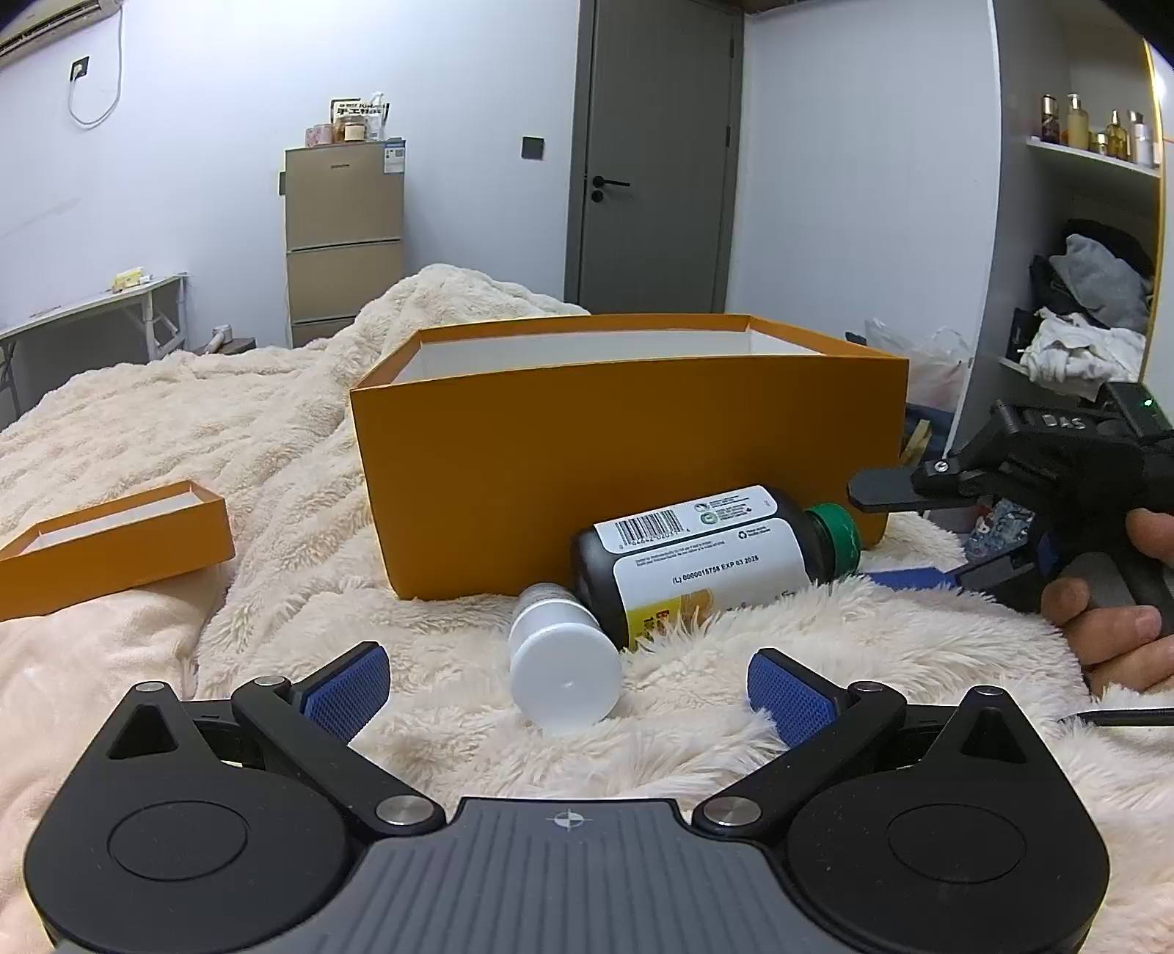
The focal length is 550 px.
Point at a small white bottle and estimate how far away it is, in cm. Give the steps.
Position in the image: (565, 668)
Opposite edges: (509, 664), (619, 656)
Size in pixels = sqrt((619 - 509)^2 + (664 - 656)^2) = 110 px
Real size: about 3.3 cm
Distance = focal length * real size / size in pixels = 550 * 3.3 / 110 = 16.5 cm
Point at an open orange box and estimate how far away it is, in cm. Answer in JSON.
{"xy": [624, 448], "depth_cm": 25.2}
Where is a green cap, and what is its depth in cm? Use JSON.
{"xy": [837, 539], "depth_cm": 22.1}
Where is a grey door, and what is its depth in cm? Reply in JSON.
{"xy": [652, 161], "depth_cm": 194.5}
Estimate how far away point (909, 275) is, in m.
1.343
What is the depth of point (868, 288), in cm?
152.5
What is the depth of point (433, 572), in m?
0.266
